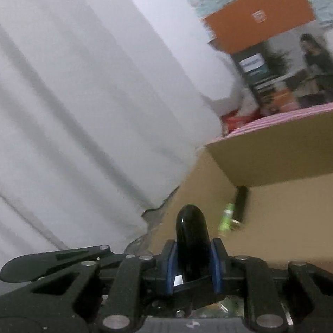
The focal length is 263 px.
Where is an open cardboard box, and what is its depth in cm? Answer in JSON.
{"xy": [294, 161], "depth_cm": 37.3}
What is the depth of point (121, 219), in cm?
131.4
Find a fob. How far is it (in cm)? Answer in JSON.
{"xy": [192, 235], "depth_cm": 13.1}
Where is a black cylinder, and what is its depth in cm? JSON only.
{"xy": [239, 204], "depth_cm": 41.7}
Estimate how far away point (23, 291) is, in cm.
6.0
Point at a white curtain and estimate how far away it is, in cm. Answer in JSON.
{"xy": [55, 119], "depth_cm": 106.0}
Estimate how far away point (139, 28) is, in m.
1.203
